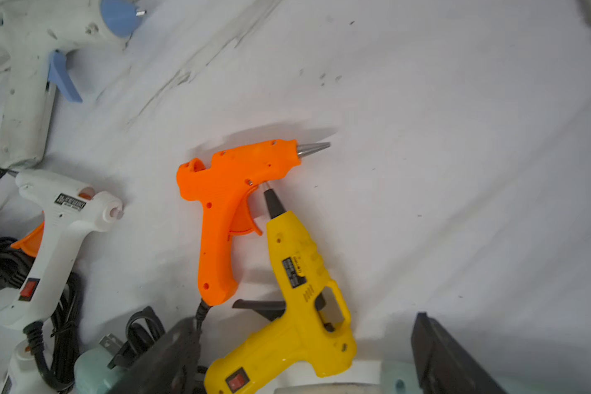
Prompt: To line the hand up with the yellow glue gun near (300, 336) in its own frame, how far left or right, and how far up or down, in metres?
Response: The sideways and vertical offset from the gripper's axis to the yellow glue gun near (300, 336) is 0.01 metres to the left and 0.09 metres down.

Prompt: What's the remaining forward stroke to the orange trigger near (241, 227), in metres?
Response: I'd say 0.12 metres.

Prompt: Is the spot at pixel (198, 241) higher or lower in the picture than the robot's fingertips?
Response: The spot at pixel (198, 241) is higher in the picture.

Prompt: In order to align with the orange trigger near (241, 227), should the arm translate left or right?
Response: My answer: left.

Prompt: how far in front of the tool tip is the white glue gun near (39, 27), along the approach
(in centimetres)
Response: About 20 centimetres, forward only.

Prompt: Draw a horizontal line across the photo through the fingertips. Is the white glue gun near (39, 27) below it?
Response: No.

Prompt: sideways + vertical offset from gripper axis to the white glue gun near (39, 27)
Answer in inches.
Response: Aligning the claw with the white glue gun near (39, 27) in the tool frame takes 9 inches to the left and 3 inches up.

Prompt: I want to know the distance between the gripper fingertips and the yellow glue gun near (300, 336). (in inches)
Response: Around 4 inches to the yellow glue gun near (300, 336).

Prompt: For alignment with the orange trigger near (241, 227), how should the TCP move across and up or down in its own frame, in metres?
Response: To center the orange trigger near (241, 227) on the tool axis, the gripper moves 0.05 metres to the left and 0.05 metres down.

